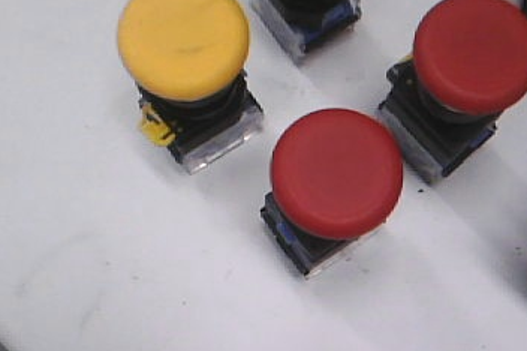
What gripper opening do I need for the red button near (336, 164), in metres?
Something like 0.037 metres.
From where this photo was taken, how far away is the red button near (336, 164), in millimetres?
Close to 208 millimetres.
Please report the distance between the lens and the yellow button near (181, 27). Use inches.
That's 8.4 inches.
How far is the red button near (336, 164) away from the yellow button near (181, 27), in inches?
Somewhere around 2.3 inches.
